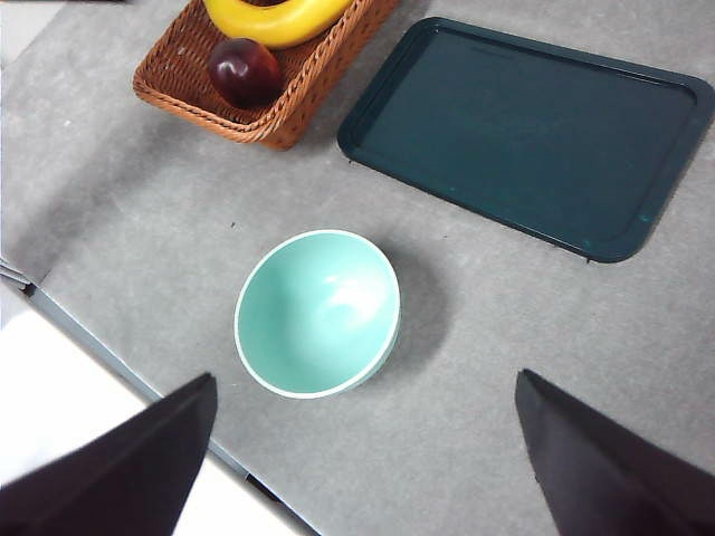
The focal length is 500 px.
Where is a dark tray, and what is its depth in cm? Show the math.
Position in the image: (525, 134)
Edges: (385, 61), (677, 183)
Size in pixels = sqrt((677 - 385)^2 + (183 - 61)^2) = 316 px
Real size ≈ 27.0 cm
Depth = focal length * real size / size in pixels = 500 * 27.0 / 316 = 42.7 cm
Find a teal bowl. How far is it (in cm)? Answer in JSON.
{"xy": [318, 314], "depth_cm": 39.6}
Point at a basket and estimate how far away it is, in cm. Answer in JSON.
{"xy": [168, 84], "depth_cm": 50.8}
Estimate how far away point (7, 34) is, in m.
0.670
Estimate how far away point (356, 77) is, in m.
0.487
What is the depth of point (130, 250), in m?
0.486
